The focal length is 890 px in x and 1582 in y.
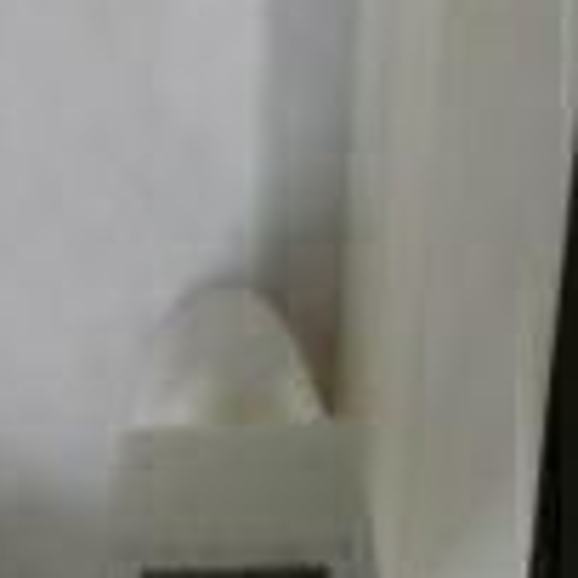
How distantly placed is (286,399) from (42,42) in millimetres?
51

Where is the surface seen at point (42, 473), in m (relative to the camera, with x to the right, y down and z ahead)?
(-0.042, 0.018, 0.149)

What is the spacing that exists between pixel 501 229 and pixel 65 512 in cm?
7.6

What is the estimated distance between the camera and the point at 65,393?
14.9 centimetres

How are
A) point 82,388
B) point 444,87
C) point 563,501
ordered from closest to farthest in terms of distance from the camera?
point 444,87
point 82,388
point 563,501

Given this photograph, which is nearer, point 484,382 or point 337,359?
point 484,382

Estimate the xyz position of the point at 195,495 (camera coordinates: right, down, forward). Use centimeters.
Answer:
(-1.1, 1.4, 10.3)

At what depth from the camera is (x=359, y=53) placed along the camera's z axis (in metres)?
0.151

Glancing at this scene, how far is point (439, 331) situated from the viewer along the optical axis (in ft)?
0.438

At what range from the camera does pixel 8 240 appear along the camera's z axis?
0.146 metres

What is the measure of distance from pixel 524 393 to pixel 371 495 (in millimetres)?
25

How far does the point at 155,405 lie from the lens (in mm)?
142

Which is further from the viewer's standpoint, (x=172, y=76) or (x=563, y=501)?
(x=563, y=501)

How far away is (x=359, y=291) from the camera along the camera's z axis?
0.471 feet

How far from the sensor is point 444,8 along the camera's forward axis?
128 mm

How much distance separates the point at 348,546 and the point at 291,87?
2.52 inches

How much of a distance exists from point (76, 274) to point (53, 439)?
0.016m

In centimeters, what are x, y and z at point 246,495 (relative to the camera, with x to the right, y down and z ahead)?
(-0.5, 1.4, 10.4)

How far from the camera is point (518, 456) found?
0.453 feet

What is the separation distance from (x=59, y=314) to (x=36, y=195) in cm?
1.2

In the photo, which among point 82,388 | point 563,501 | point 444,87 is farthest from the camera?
point 563,501

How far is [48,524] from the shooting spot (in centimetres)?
15.0
